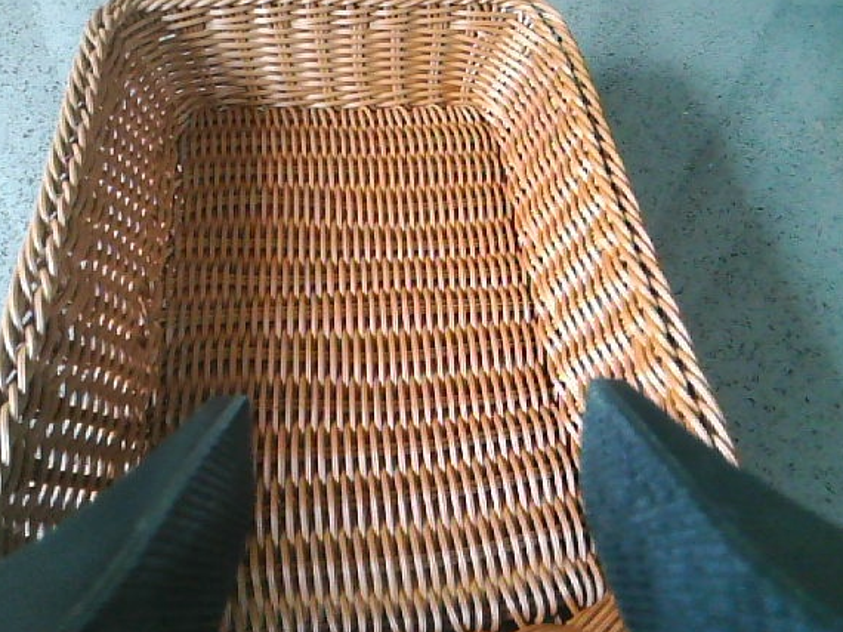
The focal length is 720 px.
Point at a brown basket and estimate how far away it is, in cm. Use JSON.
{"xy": [333, 15], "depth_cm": 39.0}
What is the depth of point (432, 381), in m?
0.316
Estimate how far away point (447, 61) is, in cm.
41.3
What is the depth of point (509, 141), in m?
0.397
